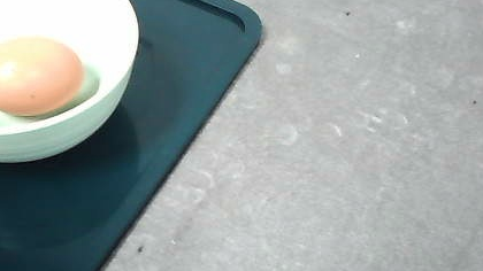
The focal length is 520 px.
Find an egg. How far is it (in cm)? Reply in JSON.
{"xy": [28, 76], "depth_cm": 27.4}
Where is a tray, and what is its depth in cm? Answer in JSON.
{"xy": [7, 240], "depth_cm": 26.9}
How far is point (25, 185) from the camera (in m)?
0.288
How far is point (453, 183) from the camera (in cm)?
30.4
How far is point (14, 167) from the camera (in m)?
0.294
